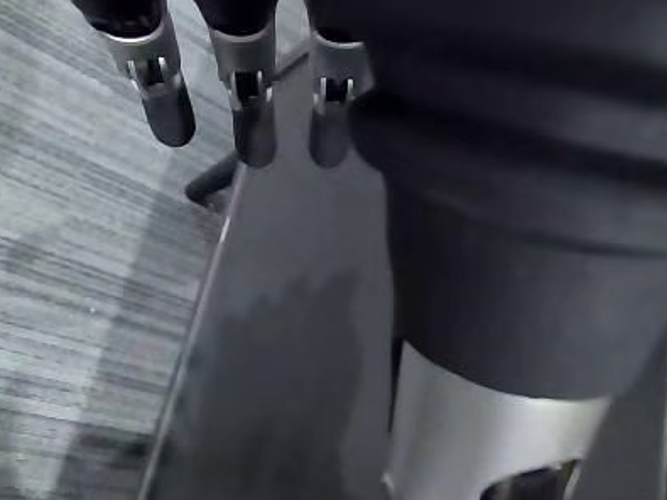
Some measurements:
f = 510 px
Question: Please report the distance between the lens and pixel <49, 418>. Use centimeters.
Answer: Estimated at 56.7 centimeters.

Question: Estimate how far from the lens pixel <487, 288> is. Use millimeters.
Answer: Maybe 62 millimeters.

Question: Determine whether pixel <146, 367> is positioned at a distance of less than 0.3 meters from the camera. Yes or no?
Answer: No.

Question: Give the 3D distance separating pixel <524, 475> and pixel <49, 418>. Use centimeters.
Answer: Best guess: 61.1 centimeters.

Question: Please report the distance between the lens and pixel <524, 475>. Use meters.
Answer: Roughly 0.075 meters.

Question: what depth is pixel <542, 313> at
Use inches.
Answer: Somewhere near 2.4 inches.

